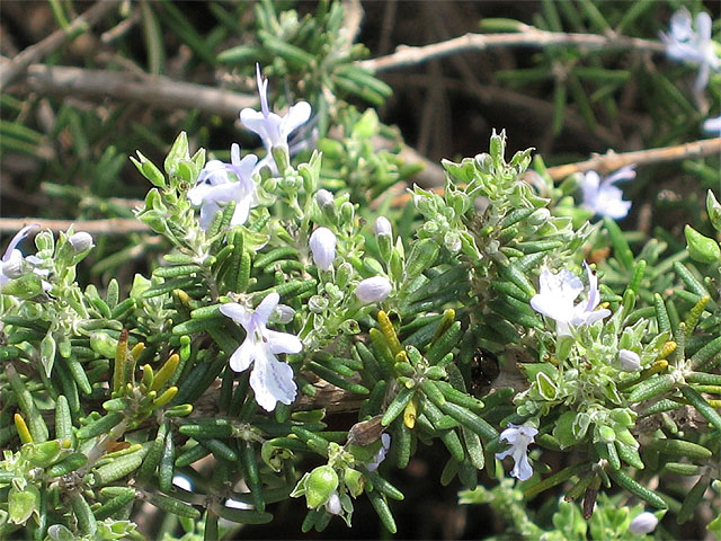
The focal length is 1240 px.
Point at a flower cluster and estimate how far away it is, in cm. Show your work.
Pixel: (248, 165)
Endpoints: (201, 227), (300, 102)
Size in pixels = √((300 − 201)² + (227 − 102)²) = 159 px
Physical size ≈ 3.3 cm
Depth = focal length × physical size ÷ size in pixels = 1240 × 3.3 ÷ 159 = 25.7 cm
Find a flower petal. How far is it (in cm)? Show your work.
Pixel: (272, 381)
Endpoints: (261, 348), (278, 401)
Size in pixels = √((278 − 261)² + (401 − 348)²) = 56 px
Physical size ≈ 1.1 cm
Depth = focal length × physical size ÷ size in pixels = 1240 × 1.1 ÷ 56 = 24.4 cm
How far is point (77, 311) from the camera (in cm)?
25.4
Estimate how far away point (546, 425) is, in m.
0.250
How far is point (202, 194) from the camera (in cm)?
25.2
